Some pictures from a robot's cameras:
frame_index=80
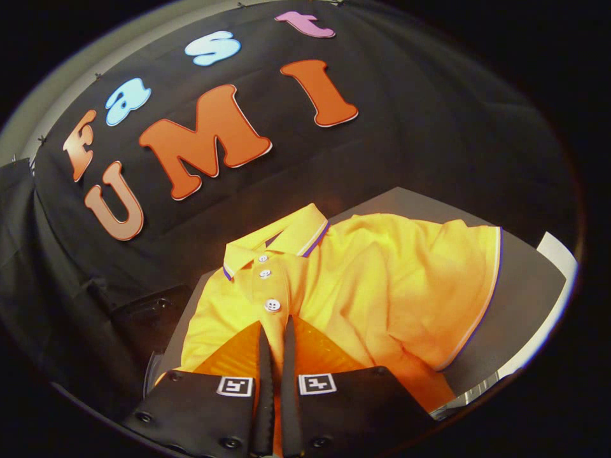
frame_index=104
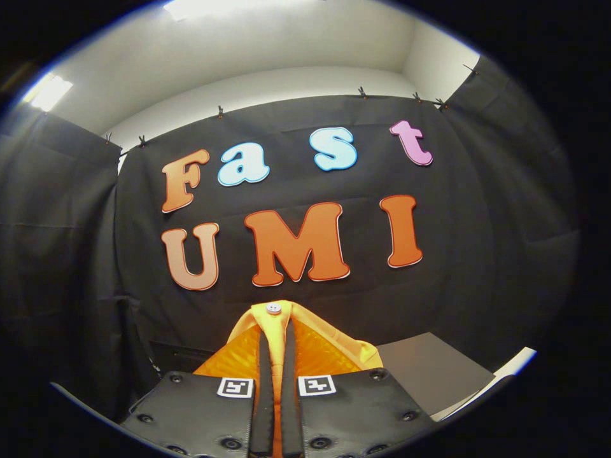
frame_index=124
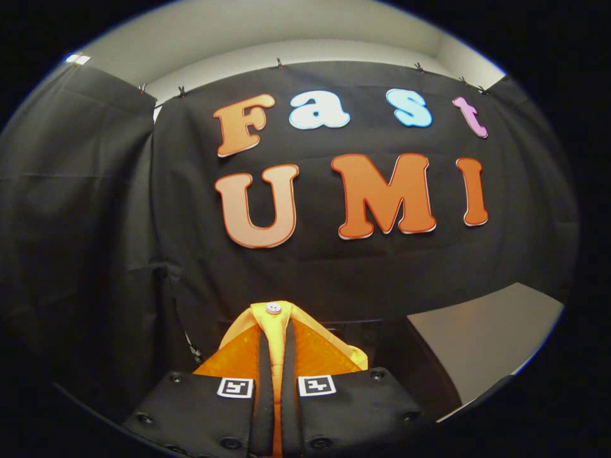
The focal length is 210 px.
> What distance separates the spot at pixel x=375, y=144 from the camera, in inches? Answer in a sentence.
As far as I can tell, the spot at pixel x=375, y=144 is 26.6 in from the camera.
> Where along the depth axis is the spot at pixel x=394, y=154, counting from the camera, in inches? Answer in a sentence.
The distance between the camera and the spot at pixel x=394, y=154 comes out to 26.3 in.
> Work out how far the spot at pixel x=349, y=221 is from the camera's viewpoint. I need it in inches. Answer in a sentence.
The spot at pixel x=349, y=221 is at a depth of 27.8 in.
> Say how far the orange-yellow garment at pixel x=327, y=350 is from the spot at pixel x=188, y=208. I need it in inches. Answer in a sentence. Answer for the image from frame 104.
The 3D distance between the orange-yellow garment at pixel x=327, y=350 and the spot at pixel x=188, y=208 comes to 36.4 in.
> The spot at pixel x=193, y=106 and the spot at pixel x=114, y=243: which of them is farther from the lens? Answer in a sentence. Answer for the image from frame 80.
Checking the spot at pixel x=193, y=106 against the spot at pixel x=114, y=243, the farther from the camera turns out to be the spot at pixel x=114, y=243.
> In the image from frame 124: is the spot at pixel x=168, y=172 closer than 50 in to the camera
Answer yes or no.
yes
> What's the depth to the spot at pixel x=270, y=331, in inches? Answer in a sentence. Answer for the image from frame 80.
As far as I can tell, the spot at pixel x=270, y=331 is 4.6 in from the camera.
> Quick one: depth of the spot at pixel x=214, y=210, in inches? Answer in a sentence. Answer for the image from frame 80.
The camera depth at the spot at pixel x=214, y=210 is 24.9 in.
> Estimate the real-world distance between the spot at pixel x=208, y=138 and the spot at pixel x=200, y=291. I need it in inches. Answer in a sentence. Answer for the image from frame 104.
The estimated distance from the spot at pixel x=200, y=291 to the spot at pixel x=208, y=138 is 34.3 in.
